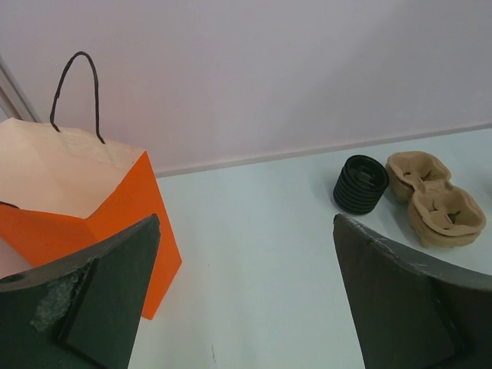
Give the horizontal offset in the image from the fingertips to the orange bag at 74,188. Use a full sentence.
Laterally, the orange bag at 74,188 lies away from the gripper tips by 11.1 in to the left.
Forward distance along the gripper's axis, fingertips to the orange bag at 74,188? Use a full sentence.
Moving straight along its axis, the tool tip reaches the level of the orange bag at 74,188 after 8.9 in.
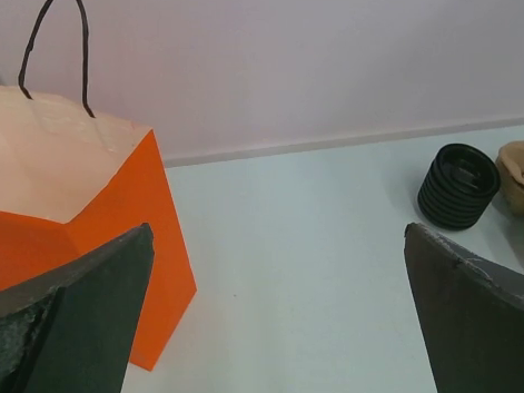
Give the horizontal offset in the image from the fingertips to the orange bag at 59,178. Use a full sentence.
Laterally, the orange bag at 59,178 lies away from the gripper tips by 9.7 in to the left.
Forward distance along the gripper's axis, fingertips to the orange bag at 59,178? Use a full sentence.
Moving straight along its axis, the tool tip reaches the level of the orange bag at 59,178 after 9.1 in.
